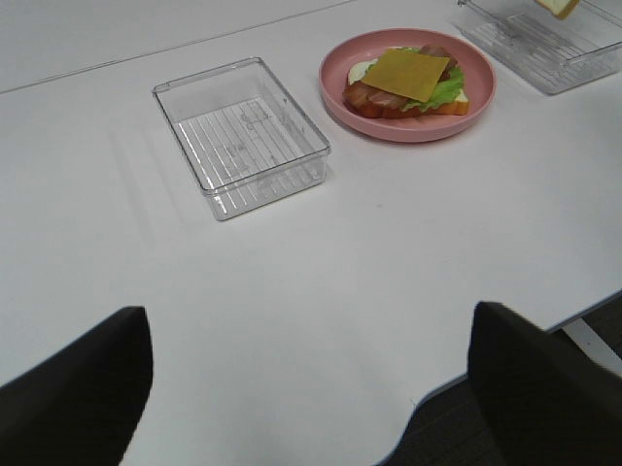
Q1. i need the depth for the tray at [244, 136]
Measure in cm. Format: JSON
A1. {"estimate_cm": 56}

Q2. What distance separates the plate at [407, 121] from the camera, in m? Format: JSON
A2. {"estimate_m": 0.55}

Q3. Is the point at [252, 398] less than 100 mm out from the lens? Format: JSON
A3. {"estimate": false}

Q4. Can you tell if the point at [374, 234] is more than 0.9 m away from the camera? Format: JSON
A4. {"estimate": false}

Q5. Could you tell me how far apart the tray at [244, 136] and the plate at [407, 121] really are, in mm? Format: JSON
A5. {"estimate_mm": 190}

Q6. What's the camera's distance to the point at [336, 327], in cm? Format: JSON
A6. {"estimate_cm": 39}

